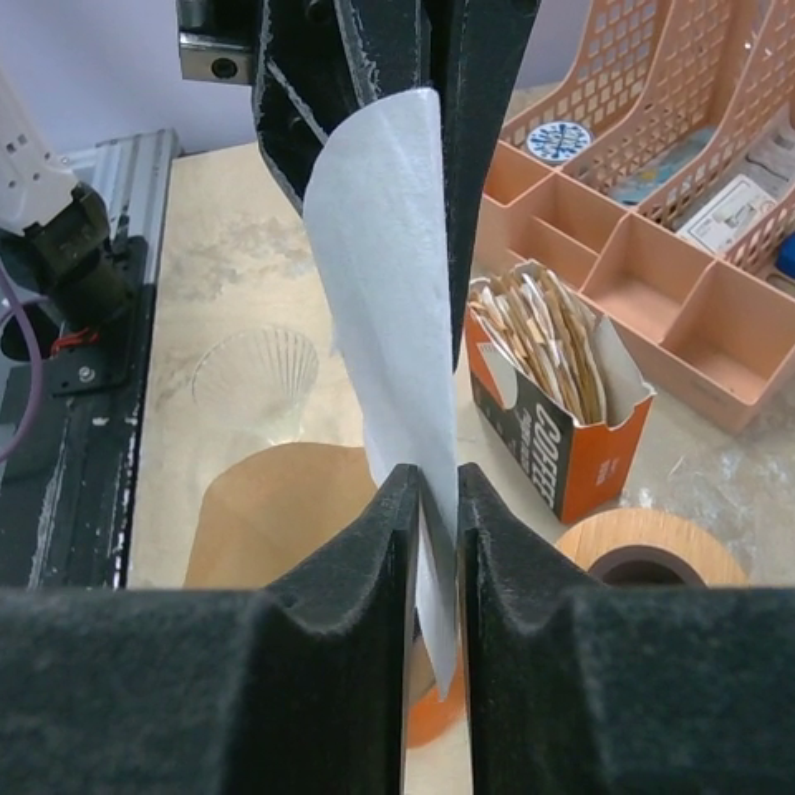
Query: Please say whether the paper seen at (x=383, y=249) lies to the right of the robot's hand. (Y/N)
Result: N
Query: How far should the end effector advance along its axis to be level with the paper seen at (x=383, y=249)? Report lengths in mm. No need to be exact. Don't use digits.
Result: twenty-four millimetres
